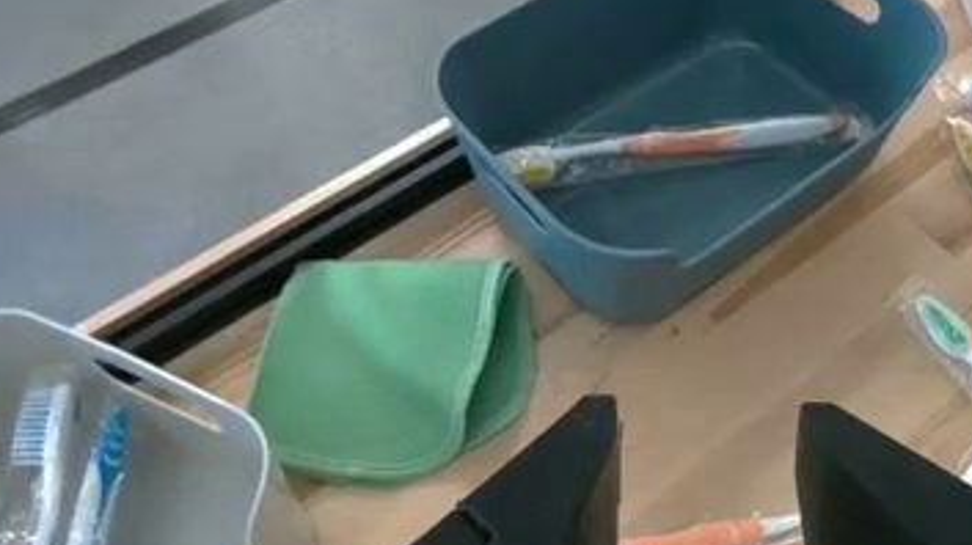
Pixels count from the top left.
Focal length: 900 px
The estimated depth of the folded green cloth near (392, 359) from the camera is 371 mm.
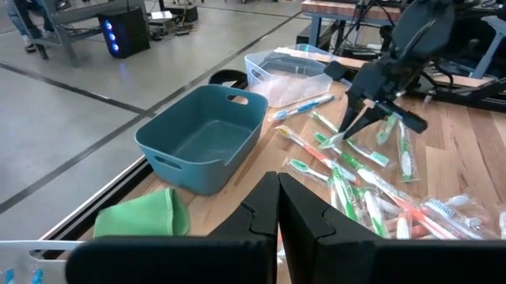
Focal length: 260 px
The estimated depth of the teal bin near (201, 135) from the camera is 494 mm.
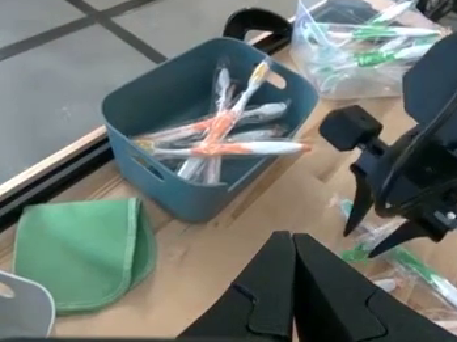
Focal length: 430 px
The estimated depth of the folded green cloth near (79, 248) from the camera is 355 mm.
